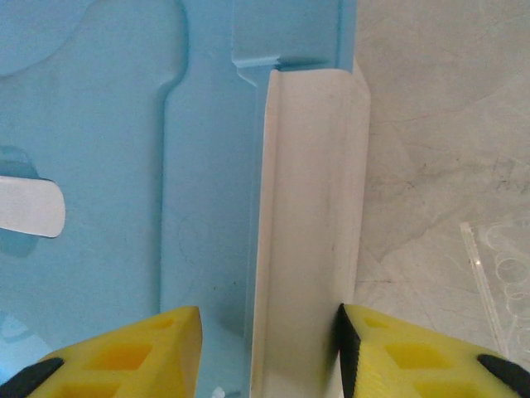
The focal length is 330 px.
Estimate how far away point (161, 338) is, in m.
0.071
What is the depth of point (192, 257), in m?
0.103
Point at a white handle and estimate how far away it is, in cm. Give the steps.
Location: (31, 203)
Endpoints: (29, 233), (34, 179)
Span in pixels = sqrt((34 - 29)^2 + (233 - 179)^2) = 54 px
Physical span: about 2.4 cm
Distance = focal length * physical span / span in pixels = 330 * 2.4 / 54 = 14.7 cm
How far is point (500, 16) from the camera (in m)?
0.198
